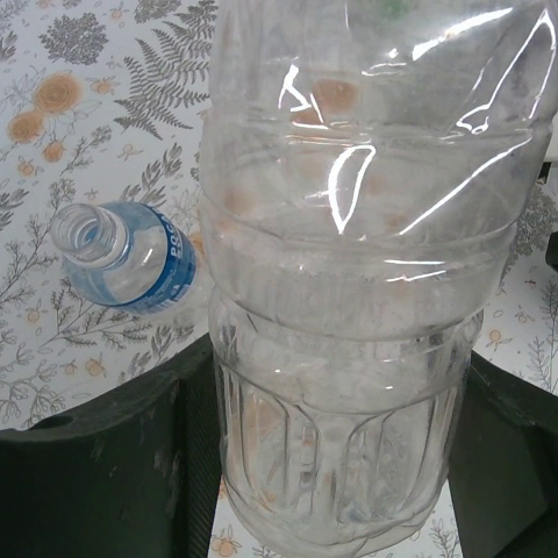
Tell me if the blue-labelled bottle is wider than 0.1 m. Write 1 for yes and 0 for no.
0
